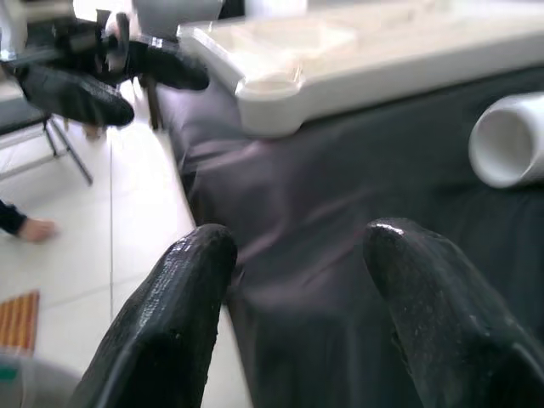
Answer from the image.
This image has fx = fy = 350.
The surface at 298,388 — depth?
I'd estimate 4.2 inches.
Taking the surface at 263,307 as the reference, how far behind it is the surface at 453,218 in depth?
Something like 1.2 inches.
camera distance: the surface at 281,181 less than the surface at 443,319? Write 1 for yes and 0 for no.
0
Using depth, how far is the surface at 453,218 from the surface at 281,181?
My estimate is 3.4 inches.
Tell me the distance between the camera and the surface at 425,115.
Estimated at 9.7 inches.
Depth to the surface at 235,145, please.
It's roughly 9.1 inches from the lens.
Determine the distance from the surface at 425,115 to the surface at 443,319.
About 8.5 inches.
